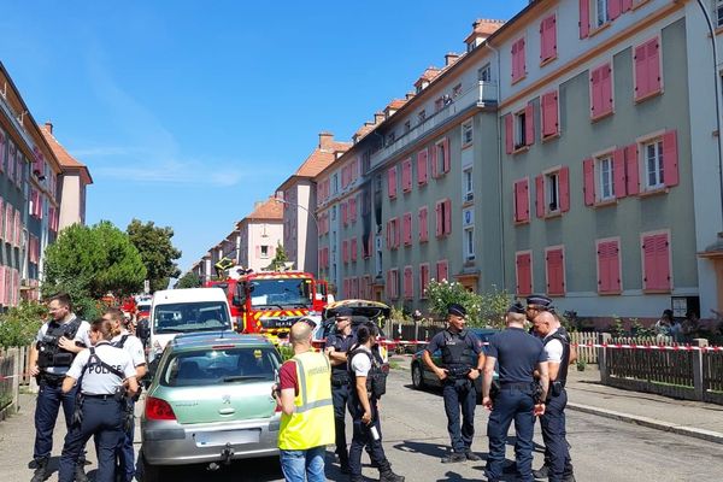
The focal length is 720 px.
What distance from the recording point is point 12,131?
1276 inches

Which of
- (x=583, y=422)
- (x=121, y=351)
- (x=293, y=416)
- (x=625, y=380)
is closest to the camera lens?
(x=293, y=416)

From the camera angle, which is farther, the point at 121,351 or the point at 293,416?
the point at 121,351

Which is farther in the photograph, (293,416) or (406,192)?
(406,192)

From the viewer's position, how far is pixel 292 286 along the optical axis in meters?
24.5

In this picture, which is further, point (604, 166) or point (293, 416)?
point (604, 166)

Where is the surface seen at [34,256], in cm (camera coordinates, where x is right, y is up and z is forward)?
(-1951, -90, 4272)

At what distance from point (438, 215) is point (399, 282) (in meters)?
6.59

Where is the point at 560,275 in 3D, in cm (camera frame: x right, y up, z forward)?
(714, -123, 2566)

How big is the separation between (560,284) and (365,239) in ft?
75.8

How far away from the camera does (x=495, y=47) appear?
31141 mm

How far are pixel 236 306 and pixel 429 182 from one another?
14.6 meters

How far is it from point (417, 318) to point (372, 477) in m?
23.2

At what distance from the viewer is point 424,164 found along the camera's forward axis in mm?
36875

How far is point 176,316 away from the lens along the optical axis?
61.0 ft

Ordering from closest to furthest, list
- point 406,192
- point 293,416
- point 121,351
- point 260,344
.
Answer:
point 293,416 → point 121,351 → point 260,344 → point 406,192

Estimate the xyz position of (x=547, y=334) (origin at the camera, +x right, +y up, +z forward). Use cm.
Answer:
(190, -95, 729)

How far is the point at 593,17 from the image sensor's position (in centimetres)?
2442

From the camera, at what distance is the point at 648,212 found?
21453mm

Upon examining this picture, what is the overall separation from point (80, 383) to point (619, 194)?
1948cm

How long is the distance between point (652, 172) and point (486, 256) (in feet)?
31.2

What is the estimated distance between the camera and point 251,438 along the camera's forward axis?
293 inches

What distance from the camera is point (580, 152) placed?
2488cm
